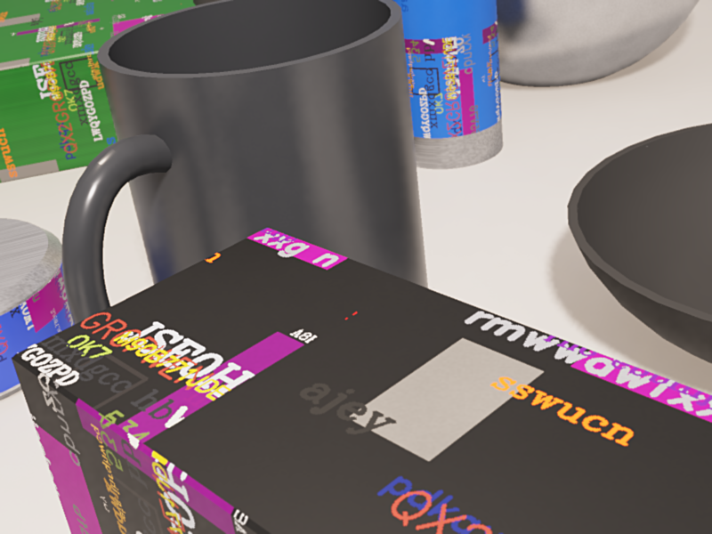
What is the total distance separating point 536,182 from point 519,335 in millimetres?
254

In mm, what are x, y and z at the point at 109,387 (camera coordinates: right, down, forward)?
(-43, 21, 172)

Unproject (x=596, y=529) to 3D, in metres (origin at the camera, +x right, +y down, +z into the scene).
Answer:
(0.031, 0.034, 0.128)

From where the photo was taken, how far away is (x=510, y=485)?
13.8 cm

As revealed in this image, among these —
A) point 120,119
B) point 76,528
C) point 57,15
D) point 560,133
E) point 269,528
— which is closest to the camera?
point 269,528

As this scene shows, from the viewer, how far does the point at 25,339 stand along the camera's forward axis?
1.028 ft

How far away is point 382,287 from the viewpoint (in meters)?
0.19

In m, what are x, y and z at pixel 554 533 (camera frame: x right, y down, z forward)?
(0.026, 0.035, 0.129)

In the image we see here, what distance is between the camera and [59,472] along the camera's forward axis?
194 mm

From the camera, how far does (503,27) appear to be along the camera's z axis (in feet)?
1.54

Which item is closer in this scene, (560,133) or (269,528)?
(269,528)

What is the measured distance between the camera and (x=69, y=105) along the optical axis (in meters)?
0.48

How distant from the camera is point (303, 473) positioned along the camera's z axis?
5.72 inches

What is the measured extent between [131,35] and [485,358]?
170mm

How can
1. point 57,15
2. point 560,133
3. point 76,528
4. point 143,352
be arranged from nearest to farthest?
point 143,352, point 76,528, point 560,133, point 57,15

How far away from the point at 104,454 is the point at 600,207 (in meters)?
0.20

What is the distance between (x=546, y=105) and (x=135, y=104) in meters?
0.29

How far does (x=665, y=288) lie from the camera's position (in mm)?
315

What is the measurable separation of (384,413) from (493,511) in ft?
0.09

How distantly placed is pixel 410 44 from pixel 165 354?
0.881 ft

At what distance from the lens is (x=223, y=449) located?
0.15 metres

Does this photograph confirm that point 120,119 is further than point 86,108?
No

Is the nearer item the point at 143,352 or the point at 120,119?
the point at 143,352
